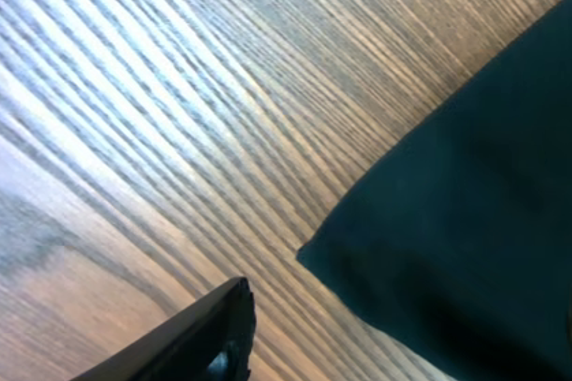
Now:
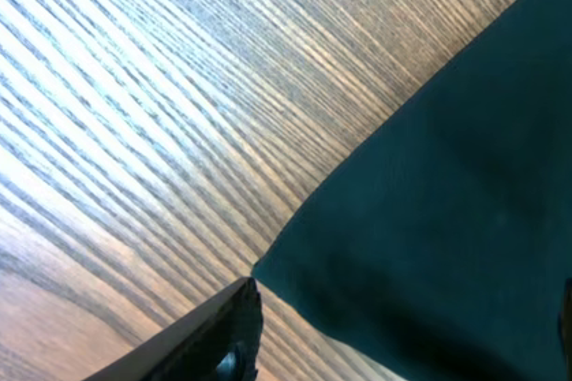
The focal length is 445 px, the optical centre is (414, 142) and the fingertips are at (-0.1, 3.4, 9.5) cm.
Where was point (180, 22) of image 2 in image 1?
[239, 11]
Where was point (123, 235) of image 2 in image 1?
[175, 218]
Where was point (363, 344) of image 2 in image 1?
[404, 337]
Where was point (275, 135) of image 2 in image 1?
[326, 125]
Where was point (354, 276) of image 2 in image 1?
[394, 270]
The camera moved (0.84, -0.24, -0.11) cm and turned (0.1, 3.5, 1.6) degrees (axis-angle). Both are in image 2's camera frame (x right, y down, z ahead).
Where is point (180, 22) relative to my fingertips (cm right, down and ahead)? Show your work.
Match in image 1: (239, 11)
Lens distortion: small
With the camera's turn undone = (239, 11) rotated by (-0.1, -3.5, -1.6) degrees = (203, 14)
Shift in x = 203 - 180 = 23 px
Pixels from centre = 203 - 414 = -211 px
Depth = (focal length * move right - pixels from centre * move ahead) / shift = (445 * 0.84 - (-211) * (-0.11)) / 23 = (373.8 - 23.21) / 23 = 350.59 / 23 = 15.2 cm
Right of the camera = (x - centre x) * depth / focal length = (180 - 414) * 15.2 / 445 = -8.0 cm
Down from the camera = (y - centre y) * depth / focal length = (22 - 142) * 15.2 / 445 = -4.1 cm
Offset = (right, down, depth) - fingertips = (-8.0, -4.1, 15.2) - (-0.1, 3.4, 9.5) = (-7.9, -7.5, 5.7) cm
Would closing now pinch that exact spot? no
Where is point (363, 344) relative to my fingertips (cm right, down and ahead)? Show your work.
Match in image 1: (404, 337)
Lens distortion: small
With the camera's turn undone = (404, 337) rotated by (-0.1, -3.5, -1.6) degrees = (382, 339)
Shift in x = 382 - 363 = 19 px
Pixels from centre = 382 - 414 = -32 px
Depth = (focal length * move right - pixels from centre * move ahead) / shift = (445 * 0.84 - (-32) * (-0.11)) / 19 = (373.8 - 3.52) / 19 = 370.28 / 19 = 19.5 cm
Right of the camera = (x - centre x) * depth / focal length = (363 - 414) * 19.5 / 445 = -2.2 cm
Down from the camera = (y - centre y) * depth / focal length = (344 - 142) * 19.5 / 445 = 8.9 cm
Offset = (right, down, depth) - fingertips = (-2.2, 8.9, 19.5) - (-0.1, 3.4, 9.5) = (-2.1, 5.5, 10.0) cm
Would closing now pinch that exact spot? no
